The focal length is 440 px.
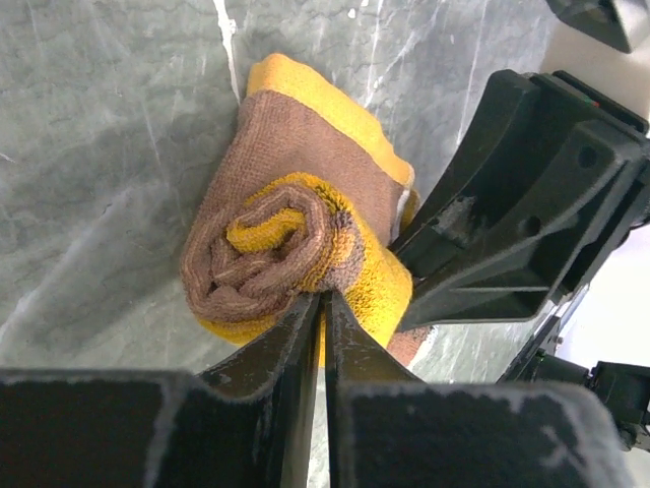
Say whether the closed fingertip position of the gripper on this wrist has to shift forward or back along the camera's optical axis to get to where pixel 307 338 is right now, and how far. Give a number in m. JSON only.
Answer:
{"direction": "back", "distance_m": 0.038}

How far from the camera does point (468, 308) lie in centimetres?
20.9

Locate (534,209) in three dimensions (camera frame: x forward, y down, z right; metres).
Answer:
(0.169, -0.013, 0.082)

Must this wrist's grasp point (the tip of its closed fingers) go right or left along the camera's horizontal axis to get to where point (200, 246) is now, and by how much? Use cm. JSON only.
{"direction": "left", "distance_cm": 3.9}

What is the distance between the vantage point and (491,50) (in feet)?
0.983

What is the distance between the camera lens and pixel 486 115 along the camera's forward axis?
192 mm

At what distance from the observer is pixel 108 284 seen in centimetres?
14.5

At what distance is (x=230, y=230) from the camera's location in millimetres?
144

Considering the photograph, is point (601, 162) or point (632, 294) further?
point (632, 294)

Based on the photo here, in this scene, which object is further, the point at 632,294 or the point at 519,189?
the point at 632,294

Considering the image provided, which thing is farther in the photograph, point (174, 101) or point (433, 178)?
point (433, 178)

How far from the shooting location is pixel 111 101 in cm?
13.3

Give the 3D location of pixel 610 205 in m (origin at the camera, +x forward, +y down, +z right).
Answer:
(0.166, -0.015, 0.111)

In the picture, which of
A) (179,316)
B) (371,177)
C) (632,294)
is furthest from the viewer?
(632,294)

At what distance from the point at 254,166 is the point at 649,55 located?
0.146m

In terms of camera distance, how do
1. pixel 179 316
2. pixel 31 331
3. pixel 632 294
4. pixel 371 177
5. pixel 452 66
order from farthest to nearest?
pixel 632 294 > pixel 452 66 > pixel 371 177 > pixel 179 316 > pixel 31 331

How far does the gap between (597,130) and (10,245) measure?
0.193 m

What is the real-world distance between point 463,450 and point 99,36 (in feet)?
0.468

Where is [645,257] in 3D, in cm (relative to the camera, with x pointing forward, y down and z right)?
(66.4, 2.2, 50.3)

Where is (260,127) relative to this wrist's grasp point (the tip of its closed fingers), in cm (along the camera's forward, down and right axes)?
(0.6, -5.9, -2.2)

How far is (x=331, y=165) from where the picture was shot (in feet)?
0.572

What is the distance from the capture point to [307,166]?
166 mm

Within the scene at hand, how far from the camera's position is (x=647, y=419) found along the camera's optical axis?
1.387 ft

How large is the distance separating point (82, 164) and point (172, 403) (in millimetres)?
118

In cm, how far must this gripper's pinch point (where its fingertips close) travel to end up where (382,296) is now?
2.4

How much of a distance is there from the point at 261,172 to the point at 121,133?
0.148ft
